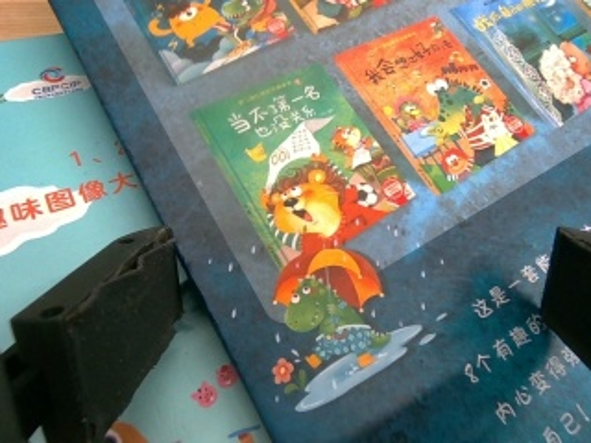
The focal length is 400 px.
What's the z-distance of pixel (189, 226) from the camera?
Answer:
Around 9.1 centimetres
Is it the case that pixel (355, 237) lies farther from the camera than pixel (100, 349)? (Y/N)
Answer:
Y
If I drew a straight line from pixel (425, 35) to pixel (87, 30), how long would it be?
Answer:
Around 9.4 centimetres
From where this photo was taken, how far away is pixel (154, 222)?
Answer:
Around 10.5 centimetres
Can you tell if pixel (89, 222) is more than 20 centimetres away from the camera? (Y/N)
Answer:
N
